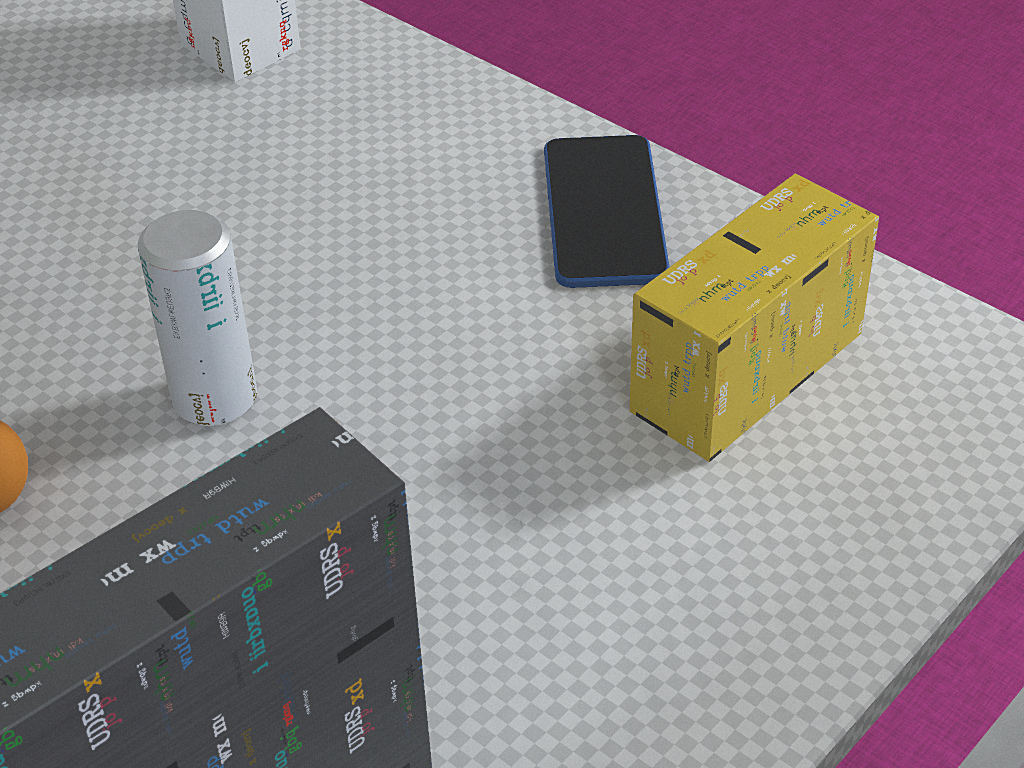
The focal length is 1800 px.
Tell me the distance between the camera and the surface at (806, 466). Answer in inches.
42.2 in

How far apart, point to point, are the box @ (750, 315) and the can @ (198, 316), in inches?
12.5 in

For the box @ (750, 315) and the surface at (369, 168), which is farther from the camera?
the surface at (369, 168)

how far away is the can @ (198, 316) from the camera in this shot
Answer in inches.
41.0 in

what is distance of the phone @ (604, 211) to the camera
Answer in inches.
48.7 in

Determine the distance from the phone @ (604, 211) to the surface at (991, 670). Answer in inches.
43.8 in

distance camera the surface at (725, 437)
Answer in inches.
42.4 in

